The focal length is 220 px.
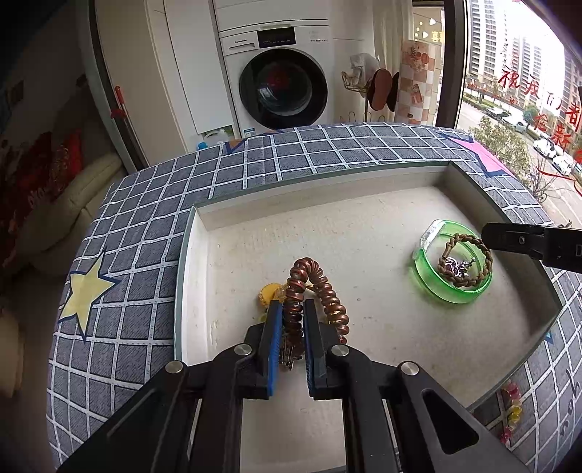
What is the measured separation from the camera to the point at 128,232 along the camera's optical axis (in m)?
0.237

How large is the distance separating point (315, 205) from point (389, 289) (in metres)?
0.108

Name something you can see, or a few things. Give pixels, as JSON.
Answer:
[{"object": "brown coil bracelet", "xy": [320, 276]}, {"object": "beaded strand", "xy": [511, 407]}]

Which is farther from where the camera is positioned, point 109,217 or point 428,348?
point 109,217

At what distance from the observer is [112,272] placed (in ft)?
0.640

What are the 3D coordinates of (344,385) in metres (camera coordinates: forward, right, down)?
(0.063, 0.017, 0.045)

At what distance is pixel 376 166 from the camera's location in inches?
7.96

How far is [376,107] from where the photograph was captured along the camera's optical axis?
0.946 metres

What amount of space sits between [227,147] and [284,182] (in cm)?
19.7

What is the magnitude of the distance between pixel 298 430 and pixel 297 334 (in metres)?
0.062

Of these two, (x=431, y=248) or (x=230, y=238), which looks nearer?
(x=431, y=248)

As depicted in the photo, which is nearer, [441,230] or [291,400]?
[291,400]

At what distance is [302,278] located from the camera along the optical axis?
124 mm

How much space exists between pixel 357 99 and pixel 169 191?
1.317 m

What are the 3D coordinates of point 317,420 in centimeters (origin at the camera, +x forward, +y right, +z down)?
(10.4, 1.4, 10.2)

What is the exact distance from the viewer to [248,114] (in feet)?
3.680

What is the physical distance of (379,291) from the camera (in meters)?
0.152

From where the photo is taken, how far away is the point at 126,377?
0.405 ft
